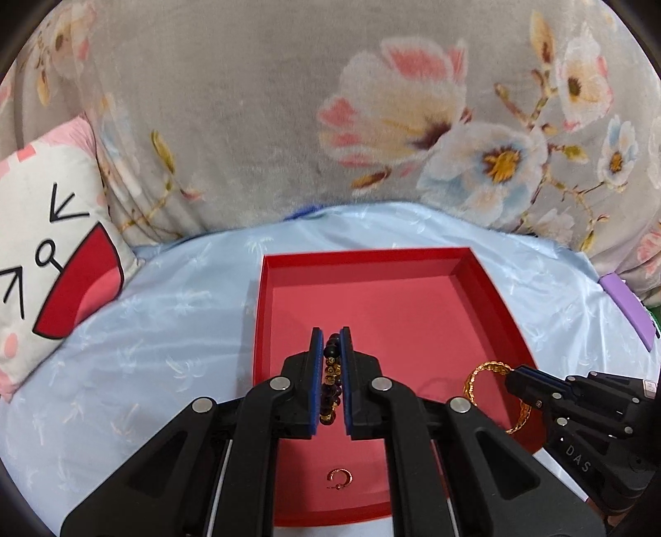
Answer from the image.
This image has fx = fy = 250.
less depth (the small gold earring located at column 340, row 478 vs the shallow red tray located at column 467, row 256) = The small gold earring
the shallow red tray located at column 467, row 256 → the floral grey blanket located at column 372, row 124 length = 19.7 centimetres
z offset the point at column 508, row 237 from the point at column 505, row 417 = 17.4 centimetres
lens-to-floral grey blanket located at column 372, row 124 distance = 26.5 centimetres
